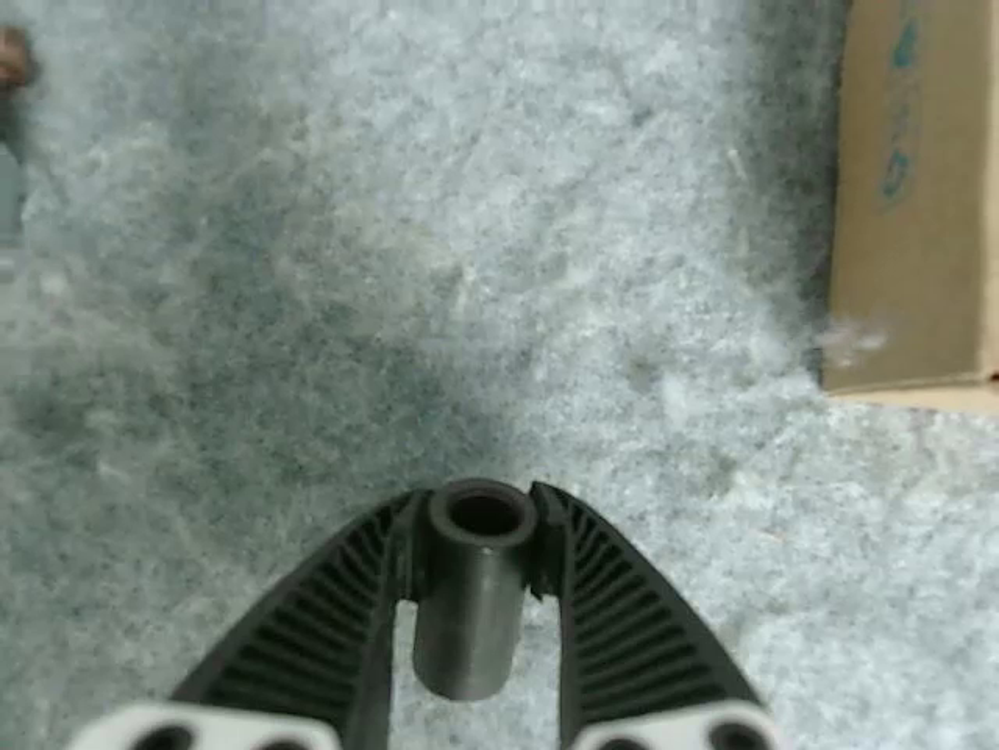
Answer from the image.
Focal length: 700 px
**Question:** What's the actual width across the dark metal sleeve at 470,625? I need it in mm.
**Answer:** 16 millimeters

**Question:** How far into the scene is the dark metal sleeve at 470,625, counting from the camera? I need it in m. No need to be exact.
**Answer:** 0.11 meters

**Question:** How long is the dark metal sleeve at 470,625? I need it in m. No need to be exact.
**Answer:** 0.04 meters

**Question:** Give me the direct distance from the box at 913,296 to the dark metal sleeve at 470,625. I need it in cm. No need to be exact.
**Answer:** 9 centimeters

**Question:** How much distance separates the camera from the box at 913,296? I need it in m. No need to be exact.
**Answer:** 0.11 meters

